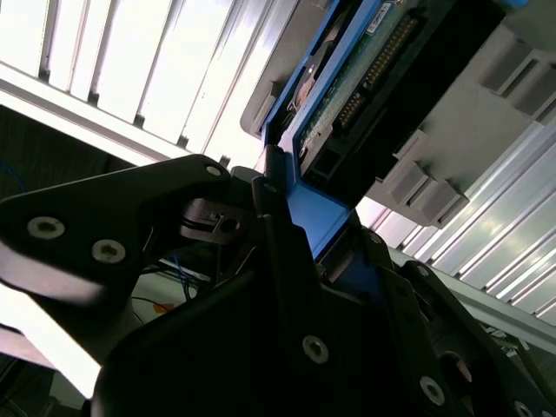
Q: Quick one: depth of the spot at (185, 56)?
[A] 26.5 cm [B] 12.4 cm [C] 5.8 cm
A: [A] 26.5 cm
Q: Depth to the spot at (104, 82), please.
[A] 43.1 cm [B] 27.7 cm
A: [B] 27.7 cm
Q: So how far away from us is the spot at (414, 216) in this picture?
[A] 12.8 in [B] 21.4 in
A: [A] 12.8 in
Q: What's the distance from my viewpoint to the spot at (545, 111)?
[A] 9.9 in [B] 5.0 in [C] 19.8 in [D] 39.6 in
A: [A] 9.9 in
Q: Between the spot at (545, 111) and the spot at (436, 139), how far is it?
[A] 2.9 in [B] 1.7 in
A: [A] 2.9 in
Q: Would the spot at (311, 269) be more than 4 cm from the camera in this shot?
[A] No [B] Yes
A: [B] Yes
